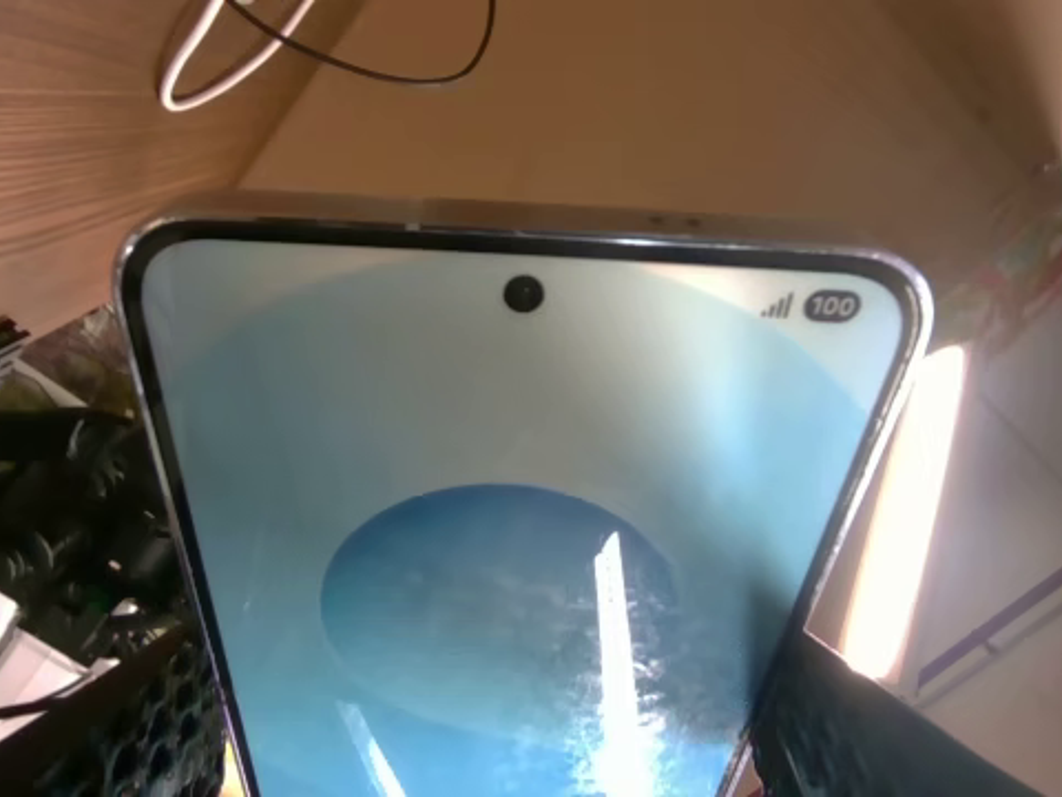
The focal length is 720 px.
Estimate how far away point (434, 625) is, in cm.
8.3
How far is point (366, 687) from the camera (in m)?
0.089
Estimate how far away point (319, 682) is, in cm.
8.8
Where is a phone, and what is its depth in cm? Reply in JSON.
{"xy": [516, 412], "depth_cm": 6.8}
